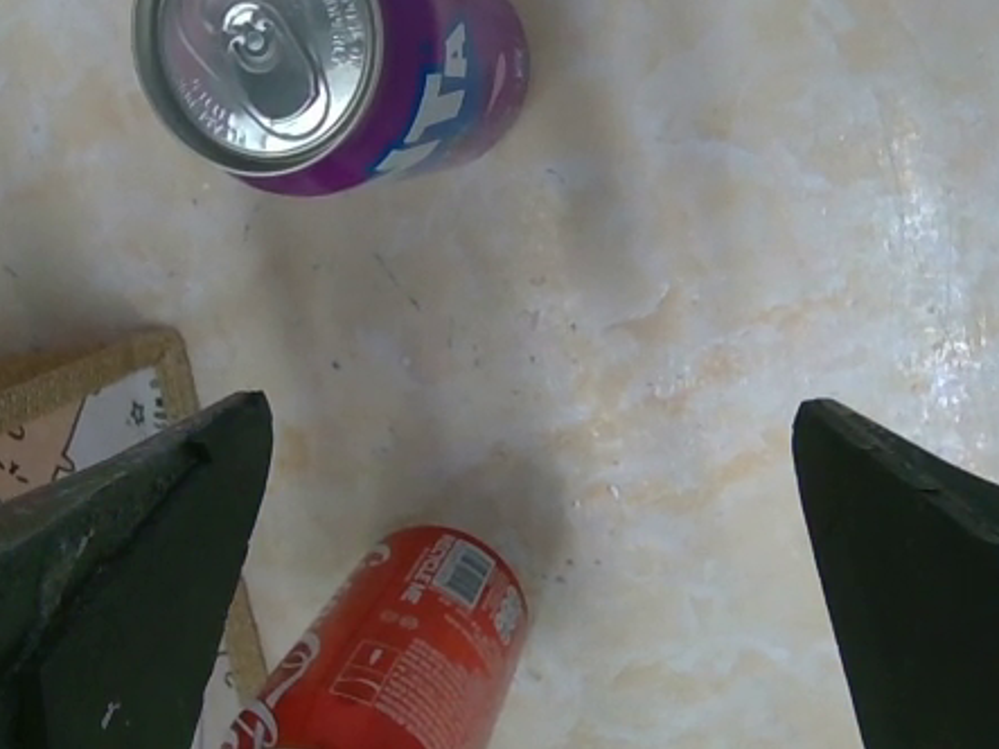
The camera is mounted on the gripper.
* **fingertips to the purple can seen at (x=316, y=53) along approach axis (cm):** 6.7
* **lateral correction for the purple can seen at (x=316, y=53):** left
* **distance from fingertips to the red aluminium cola can seen at (x=370, y=720) (cm):** 11.7
